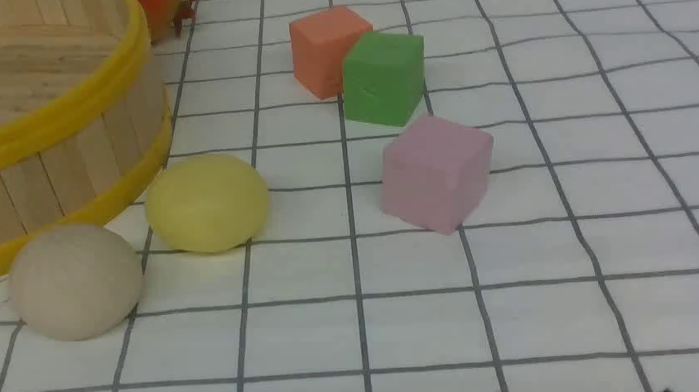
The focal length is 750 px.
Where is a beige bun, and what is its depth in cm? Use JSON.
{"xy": [74, 282], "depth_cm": 29.1}
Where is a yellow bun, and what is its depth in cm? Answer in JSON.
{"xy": [208, 204], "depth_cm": 31.7}
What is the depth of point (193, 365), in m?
0.289
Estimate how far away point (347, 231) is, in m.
0.336
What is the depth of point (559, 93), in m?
0.392
